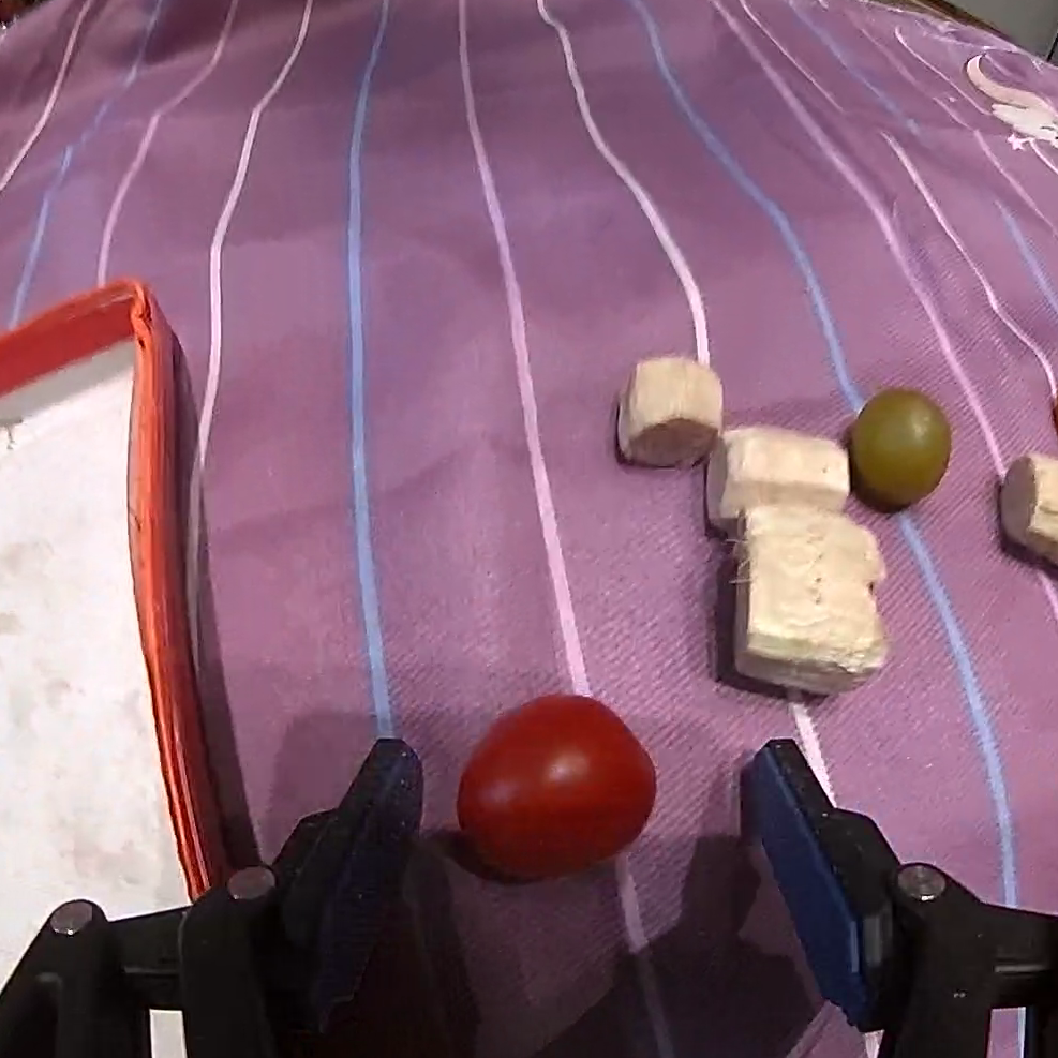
Could you tell me whether the red tomato located at (x=556, y=788) would fit into a gap 1 centimetre wide?
A) No B) Yes
A)
Tell me how far into the scene the tray sits, measured from the camera.
A) 10.6 centimetres B) 20.0 centimetres
A)
Give me the range from the camera to the red tomato located at (x=556, y=788).
A) 6.2 centimetres B) 3.9 centimetres C) 9.7 centimetres D) 15.2 centimetres
C)
For the log: distance between the red tomato located at (x=556, y=788) and the tray located at (x=39, y=793)?
A) 31.1 centimetres B) 19.6 centimetres C) 12.3 centimetres
C)
